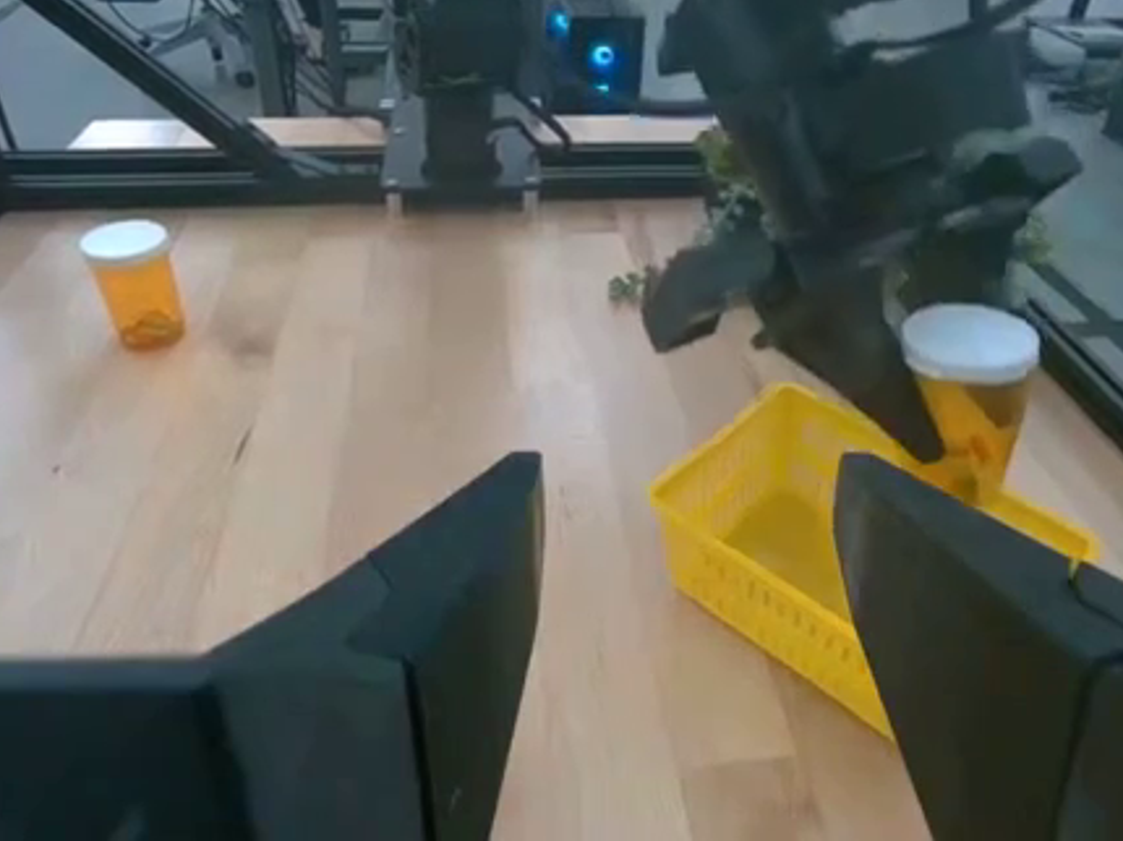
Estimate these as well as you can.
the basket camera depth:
40.4 centimetres
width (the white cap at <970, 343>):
4.4 centimetres
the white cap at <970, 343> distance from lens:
29.3 centimetres
